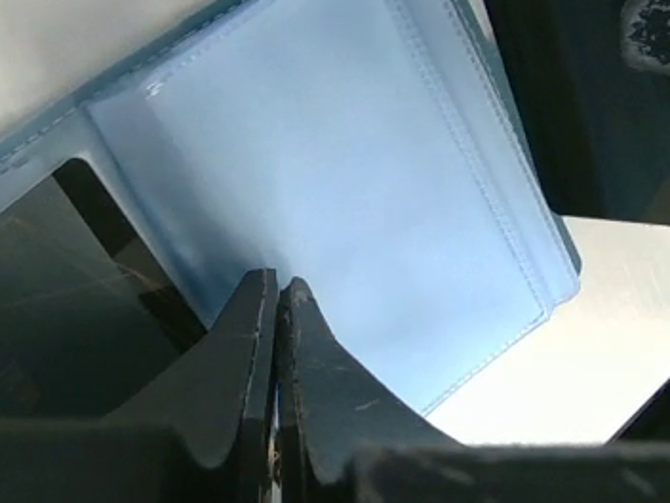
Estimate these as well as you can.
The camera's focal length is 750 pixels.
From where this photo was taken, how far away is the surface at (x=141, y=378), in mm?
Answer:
132
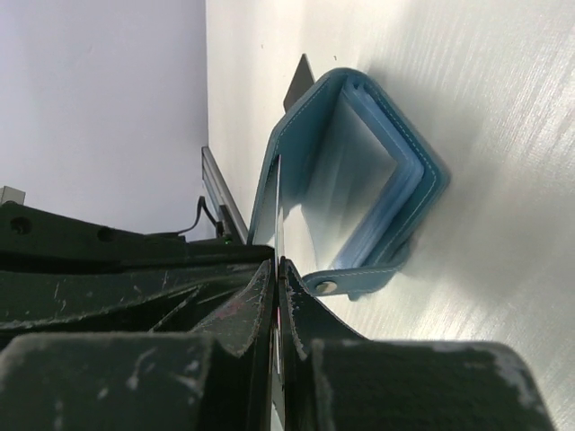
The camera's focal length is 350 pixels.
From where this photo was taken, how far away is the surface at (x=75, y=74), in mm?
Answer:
587
